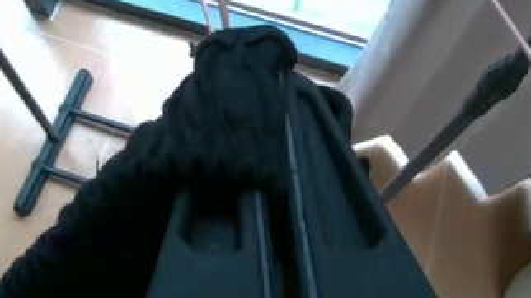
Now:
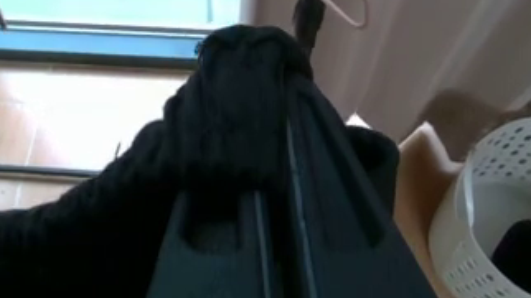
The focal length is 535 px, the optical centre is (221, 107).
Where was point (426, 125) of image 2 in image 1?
[528, 182]
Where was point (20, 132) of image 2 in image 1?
[116, 86]
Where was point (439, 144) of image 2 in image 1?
out of view
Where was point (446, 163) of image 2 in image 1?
out of view
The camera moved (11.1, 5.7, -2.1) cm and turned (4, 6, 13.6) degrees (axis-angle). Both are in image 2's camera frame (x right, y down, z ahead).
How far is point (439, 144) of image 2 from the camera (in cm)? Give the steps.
In image 1: out of view, so can't triangulate
Estimated depth ≈ 124.9 cm
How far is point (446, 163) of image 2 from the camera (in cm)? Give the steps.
In image 1: out of view, so can't triangulate
Estimated depth ≈ 123.3 cm
